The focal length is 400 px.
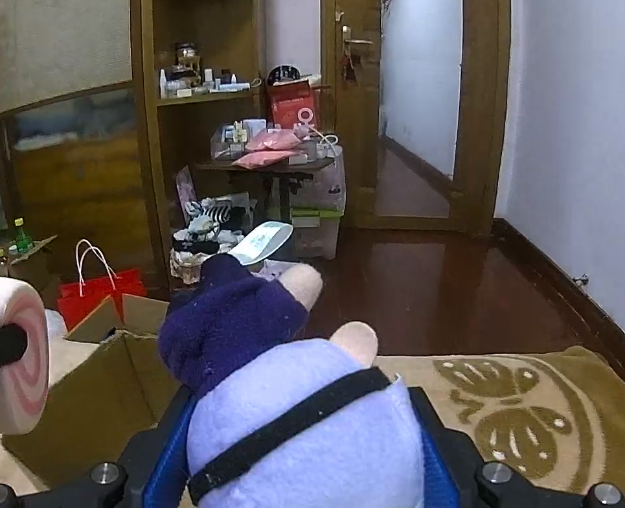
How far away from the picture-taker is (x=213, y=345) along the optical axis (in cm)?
9.8

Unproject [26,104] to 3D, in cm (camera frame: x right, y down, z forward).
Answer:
(-103.1, -57.7, 111.3)

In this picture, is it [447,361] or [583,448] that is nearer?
[583,448]

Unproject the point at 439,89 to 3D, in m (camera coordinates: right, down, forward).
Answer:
(0.612, -0.804, 1.758)

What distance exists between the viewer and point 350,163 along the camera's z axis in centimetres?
187.1

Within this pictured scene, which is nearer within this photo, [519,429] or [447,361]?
[519,429]

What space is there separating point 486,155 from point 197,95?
1.405 m

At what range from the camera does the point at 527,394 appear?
355 mm

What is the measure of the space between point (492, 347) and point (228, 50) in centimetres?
138.4

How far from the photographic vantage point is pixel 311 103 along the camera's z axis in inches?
62.37

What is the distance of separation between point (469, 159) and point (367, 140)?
525 millimetres

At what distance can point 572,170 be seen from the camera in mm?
1333

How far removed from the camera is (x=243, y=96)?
1.295 m

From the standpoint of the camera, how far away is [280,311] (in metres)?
0.106

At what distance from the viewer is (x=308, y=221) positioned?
1.532m

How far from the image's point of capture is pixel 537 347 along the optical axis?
3.866 ft

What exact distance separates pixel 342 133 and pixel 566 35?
3.701ft

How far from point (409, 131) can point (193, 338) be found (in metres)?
1.947

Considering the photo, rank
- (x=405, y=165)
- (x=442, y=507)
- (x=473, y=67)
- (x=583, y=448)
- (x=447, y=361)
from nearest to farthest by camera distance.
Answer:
(x=442, y=507) → (x=583, y=448) → (x=447, y=361) → (x=473, y=67) → (x=405, y=165)

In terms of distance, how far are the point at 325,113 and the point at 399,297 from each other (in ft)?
2.920

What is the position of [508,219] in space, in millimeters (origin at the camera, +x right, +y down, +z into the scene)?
(1025, -199, 1922)

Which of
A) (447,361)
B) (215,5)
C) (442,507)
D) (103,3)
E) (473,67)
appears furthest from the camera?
(473,67)

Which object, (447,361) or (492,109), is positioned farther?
(492,109)
